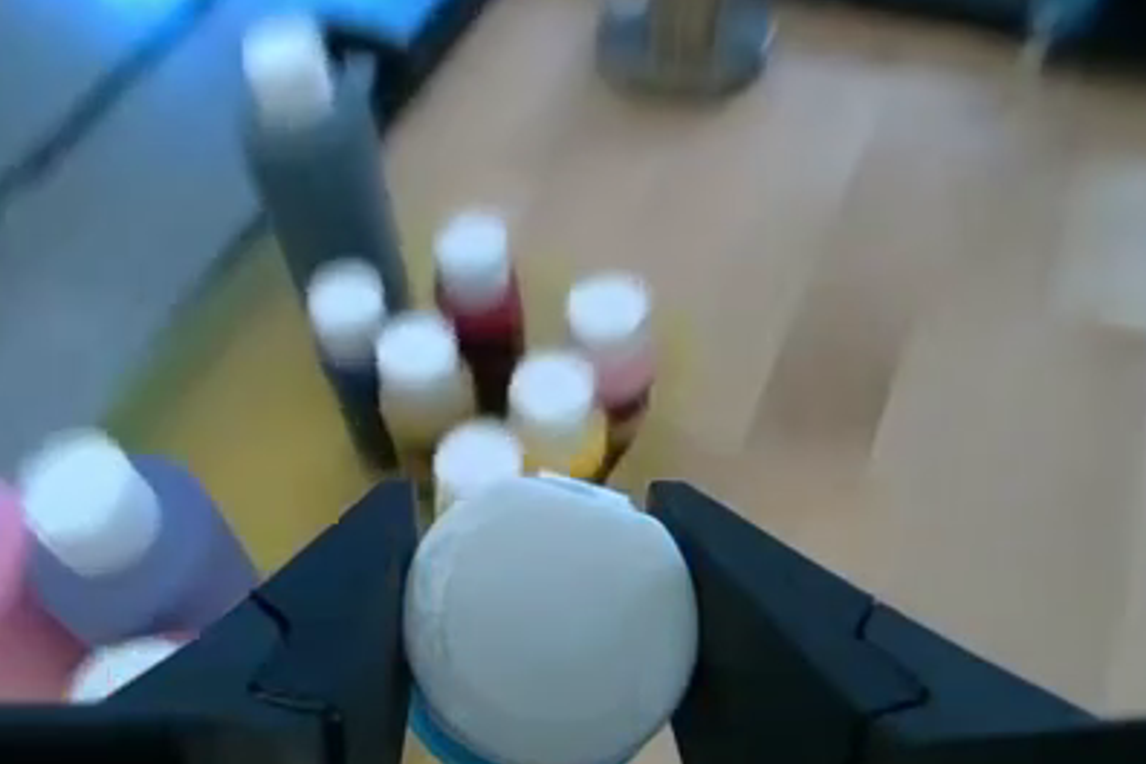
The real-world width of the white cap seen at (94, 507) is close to 1.4 in.
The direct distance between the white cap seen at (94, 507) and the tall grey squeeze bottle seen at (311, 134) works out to 6.2 in.
